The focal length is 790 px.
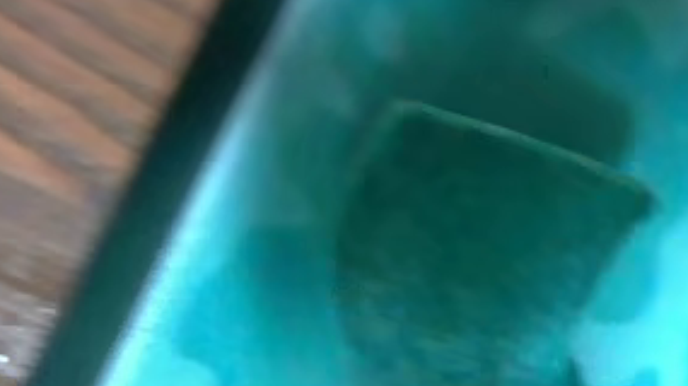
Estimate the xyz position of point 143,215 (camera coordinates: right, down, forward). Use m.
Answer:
(-0.043, 0.005, 0.186)

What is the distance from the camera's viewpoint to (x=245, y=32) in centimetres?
18.8

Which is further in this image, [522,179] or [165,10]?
[165,10]

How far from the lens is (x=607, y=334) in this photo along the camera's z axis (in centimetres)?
19.4

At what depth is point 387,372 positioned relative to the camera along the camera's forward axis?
16.7cm

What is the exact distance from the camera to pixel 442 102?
0.636ft

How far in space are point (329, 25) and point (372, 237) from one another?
0.06 m

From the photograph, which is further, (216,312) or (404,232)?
(216,312)

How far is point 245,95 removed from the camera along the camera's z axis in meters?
0.19

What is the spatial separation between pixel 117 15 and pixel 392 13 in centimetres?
6.3

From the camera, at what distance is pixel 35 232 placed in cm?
19.0

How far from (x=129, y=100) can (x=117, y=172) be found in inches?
0.66

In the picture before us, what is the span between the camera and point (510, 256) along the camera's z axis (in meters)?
0.17

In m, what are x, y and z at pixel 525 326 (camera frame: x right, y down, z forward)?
(0.040, 0.029, 0.167)

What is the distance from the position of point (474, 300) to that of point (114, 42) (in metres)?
0.10

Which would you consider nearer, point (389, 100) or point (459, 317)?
point (459, 317)

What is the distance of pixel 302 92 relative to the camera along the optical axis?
192 millimetres

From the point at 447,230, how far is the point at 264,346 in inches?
2.13

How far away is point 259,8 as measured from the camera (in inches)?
7.42

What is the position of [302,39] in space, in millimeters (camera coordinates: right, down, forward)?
(-9, -36, 192)

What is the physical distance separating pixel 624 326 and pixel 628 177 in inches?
1.54
